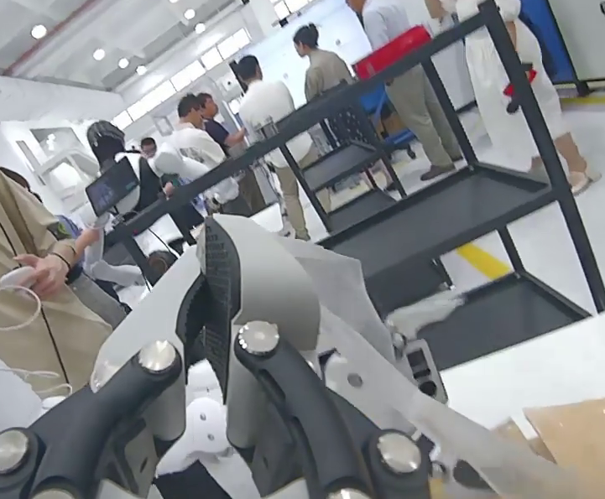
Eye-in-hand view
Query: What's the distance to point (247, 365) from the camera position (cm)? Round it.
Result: 8 centimeters.
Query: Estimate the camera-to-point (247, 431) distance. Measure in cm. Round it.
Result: 9 centimeters.
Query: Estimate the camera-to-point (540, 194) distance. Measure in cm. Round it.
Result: 77 centimeters.
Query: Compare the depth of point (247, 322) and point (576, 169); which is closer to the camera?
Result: Point (247, 322).
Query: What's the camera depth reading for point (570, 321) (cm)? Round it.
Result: 101 centimeters.
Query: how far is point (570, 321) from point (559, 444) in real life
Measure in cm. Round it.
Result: 77 centimeters.
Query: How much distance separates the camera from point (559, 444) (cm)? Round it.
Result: 35 centimeters.
